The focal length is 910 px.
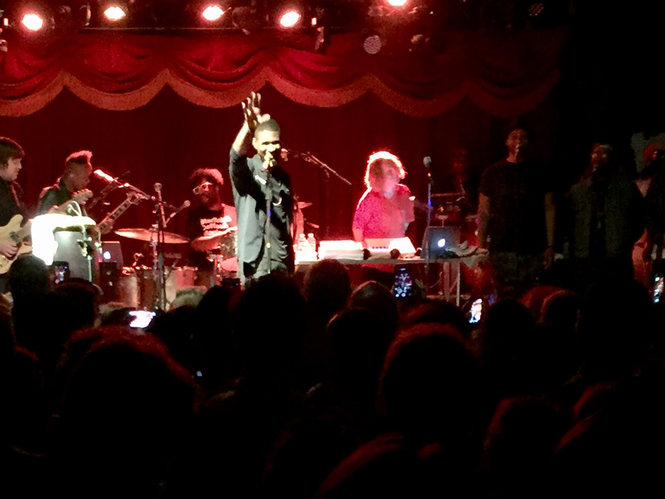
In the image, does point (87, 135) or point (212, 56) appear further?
point (87, 135)

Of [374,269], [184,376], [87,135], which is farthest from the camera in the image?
[87,135]

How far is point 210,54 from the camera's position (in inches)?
392

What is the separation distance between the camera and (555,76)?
10156 mm

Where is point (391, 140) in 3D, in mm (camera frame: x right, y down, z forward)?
(773, -1447, 12191)

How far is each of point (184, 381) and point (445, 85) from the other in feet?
27.6

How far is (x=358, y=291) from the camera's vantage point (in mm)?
4110

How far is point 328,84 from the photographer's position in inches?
398

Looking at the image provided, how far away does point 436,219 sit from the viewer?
35.7 feet

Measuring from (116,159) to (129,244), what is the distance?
1.17 metres

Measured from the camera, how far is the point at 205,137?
12.0 metres

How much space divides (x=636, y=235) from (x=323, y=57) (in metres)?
3.71

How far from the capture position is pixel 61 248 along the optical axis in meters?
7.69

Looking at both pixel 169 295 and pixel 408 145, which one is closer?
pixel 169 295

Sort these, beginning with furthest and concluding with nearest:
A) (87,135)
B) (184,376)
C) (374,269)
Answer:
(87,135) → (374,269) → (184,376)

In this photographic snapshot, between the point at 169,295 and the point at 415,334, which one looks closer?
the point at 415,334

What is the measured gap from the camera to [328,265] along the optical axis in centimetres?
424

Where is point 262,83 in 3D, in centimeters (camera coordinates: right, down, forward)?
(-78, -185, 1003)

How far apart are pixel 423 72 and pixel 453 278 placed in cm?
231

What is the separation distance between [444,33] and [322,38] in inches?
51.4

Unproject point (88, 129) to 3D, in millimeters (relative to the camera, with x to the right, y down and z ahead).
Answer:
(-3242, -1590, 11746)

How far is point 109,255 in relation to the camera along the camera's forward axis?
8849mm

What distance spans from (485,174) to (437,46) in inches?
91.5
